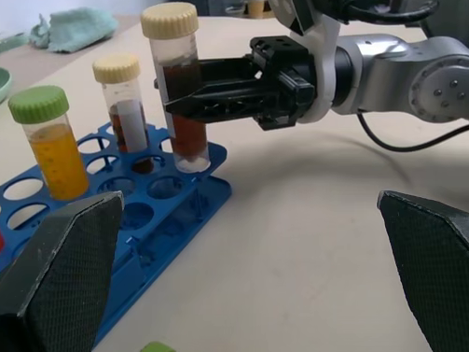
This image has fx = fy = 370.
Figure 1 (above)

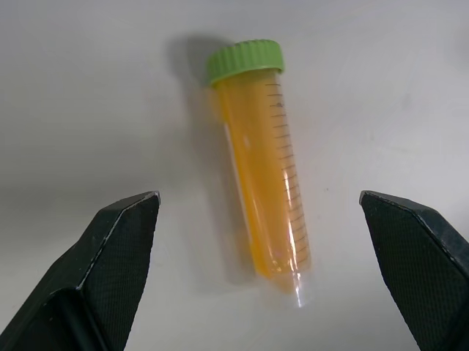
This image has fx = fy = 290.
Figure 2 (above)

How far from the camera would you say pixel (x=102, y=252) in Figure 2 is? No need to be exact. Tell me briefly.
Somewhere near 0.06 meters.
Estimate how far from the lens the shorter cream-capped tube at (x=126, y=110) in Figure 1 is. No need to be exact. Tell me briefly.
Somewhere near 0.28 meters.
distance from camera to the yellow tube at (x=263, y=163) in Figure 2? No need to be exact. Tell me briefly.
Looks like 0.13 meters.
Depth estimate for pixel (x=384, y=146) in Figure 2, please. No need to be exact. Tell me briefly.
Roughly 0.17 meters.
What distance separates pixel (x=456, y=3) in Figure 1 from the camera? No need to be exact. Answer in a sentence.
It's roughly 0.91 meters from the lens.
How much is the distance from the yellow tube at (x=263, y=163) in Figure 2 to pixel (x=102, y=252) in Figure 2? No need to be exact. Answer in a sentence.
They're about 0.08 meters apart.
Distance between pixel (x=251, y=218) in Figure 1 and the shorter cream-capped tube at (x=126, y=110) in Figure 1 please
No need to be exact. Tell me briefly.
Looks like 0.13 meters.
